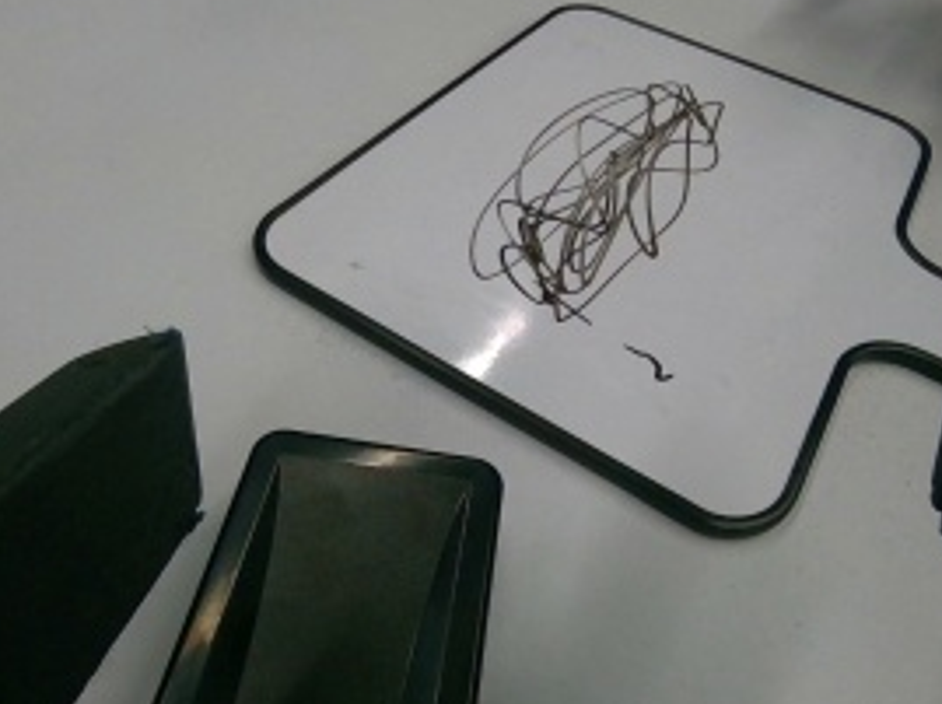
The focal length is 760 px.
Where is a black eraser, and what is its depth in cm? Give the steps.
Position in the image: (334, 600)
Edge pixels: (204, 577), (488, 615)
Size in pixels = sqrt((488 - 204)^2 + (615 - 577)^2) = 287 px
True size: about 4.8 cm
Distance = focal length * true size / size in pixels = 760 * 4.8 / 287 = 12.7 cm
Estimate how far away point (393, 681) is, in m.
0.118
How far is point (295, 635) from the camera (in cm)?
12.1
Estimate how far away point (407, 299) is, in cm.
20.8
